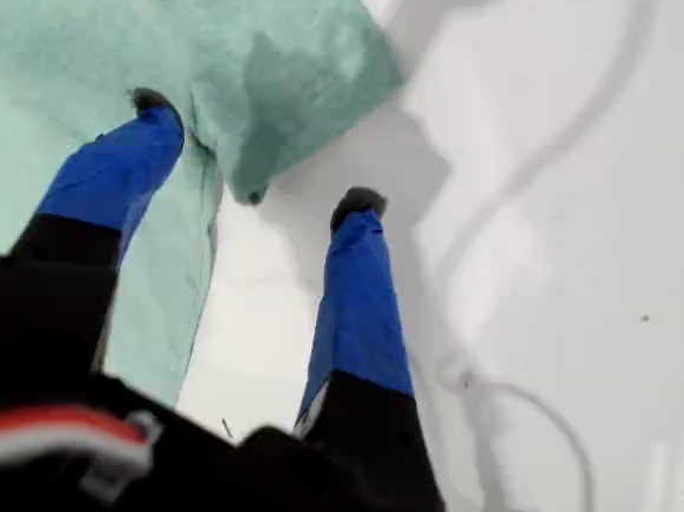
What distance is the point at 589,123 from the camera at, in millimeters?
The depth is 200 millimeters.

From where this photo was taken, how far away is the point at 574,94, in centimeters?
Estimated at 20.0 centimeters.

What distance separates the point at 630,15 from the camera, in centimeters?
18.8 centimeters from the camera.

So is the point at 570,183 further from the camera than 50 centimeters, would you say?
No

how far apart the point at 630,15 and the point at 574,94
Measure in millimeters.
Estimated: 28 millimeters.

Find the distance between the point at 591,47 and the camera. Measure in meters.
It's 0.194 meters away.

